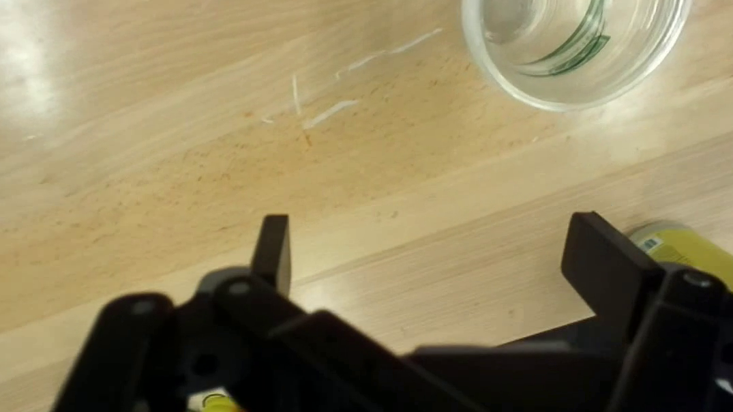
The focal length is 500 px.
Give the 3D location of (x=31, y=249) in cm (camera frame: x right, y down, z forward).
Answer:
(-26.9, 3.5, 39.3)

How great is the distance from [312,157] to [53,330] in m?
0.276

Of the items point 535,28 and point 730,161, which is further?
point 730,161

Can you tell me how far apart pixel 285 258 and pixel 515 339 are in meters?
0.356

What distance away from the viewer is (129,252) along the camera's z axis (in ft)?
1.307

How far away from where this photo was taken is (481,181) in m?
0.385

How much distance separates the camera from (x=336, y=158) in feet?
1.227

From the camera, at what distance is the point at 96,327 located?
0.097 meters

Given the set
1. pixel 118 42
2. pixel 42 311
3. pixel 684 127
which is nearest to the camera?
pixel 118 42

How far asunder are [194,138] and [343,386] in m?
0.322

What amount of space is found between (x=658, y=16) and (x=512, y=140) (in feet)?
0.397

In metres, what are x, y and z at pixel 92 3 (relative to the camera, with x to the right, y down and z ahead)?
(-0.183, -0.135, 0.331)

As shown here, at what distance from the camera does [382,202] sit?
0.389 metres

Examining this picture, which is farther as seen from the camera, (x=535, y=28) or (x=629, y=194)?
(x=629, y=194)

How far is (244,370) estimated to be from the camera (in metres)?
0.115

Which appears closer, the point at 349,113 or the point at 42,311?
the point at 349,113

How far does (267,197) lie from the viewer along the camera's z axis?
0.384 metres

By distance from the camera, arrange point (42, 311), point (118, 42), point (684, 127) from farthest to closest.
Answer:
1. point (42, 311)
2. point (684, 127)
3. point (118, 42)

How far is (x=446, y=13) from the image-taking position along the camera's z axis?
34.0 cm

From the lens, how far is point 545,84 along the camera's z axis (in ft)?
1.160

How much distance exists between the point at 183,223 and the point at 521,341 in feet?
1.005

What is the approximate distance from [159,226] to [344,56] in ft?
0.641

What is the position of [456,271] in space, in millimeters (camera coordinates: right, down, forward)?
(74, 54, 415)
